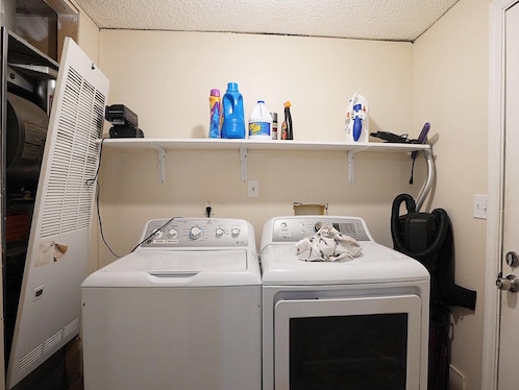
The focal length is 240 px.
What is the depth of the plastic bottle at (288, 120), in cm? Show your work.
Opposite edges: (287, 101), (287, 140)
Physical size ≈ 26.4 cm
Size in the image = 140 - 101 = 39 px
Distance from the camera = focal length * physical size / size in the image = 240 * 26.4 / 39 = 162.5 cm
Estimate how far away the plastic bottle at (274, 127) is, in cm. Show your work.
Opposite edges: (274, 112), (275, 140)
Physical size ≈ 19.2 cm
Size in the image = sqrt((275 - 274)^2 + (140 - 112)^2) = 28 px
Distance from the camera = focal length * physical size / size in the image = 240 * 19.2 / 28 = 164.6 cm
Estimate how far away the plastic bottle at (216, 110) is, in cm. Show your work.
Opposite edges: (216, 88), (214, 138)
Physical size ≈ 31.4 cm
Size in the image = sqrt((216 - 214)^2 + (138 - 88)^2) = 50 px
Distance from the camera = focal length * physical size / size in the image = 240 * 31.4 / 50 = 150.7 cm
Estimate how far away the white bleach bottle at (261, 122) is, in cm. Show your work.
Opposite edges: (261, 100), (259, 138)
Physical size ≈ 24.4 cm
Size in the image = sqrt((261 - 259)^2 + (138 - 100)^2) = 38 px
Distance from the camera = focal length * physical size / size in the image = 240 * 24.4 / 38 = 154.1 cm
